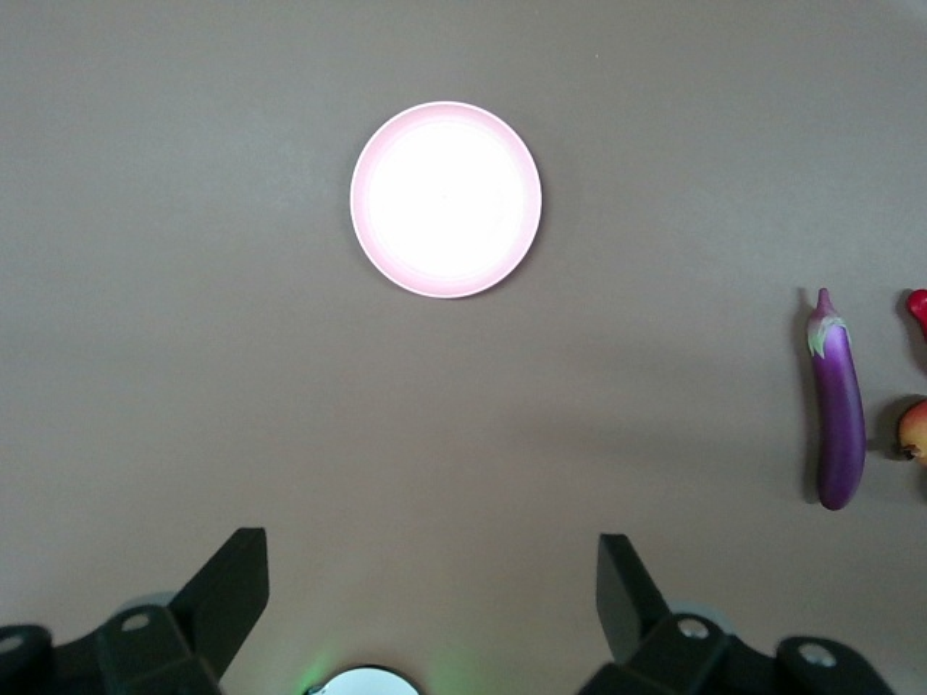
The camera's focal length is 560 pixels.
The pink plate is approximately 197mm in width.
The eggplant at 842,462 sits 606mm from the camera.
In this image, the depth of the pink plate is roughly 594mm.
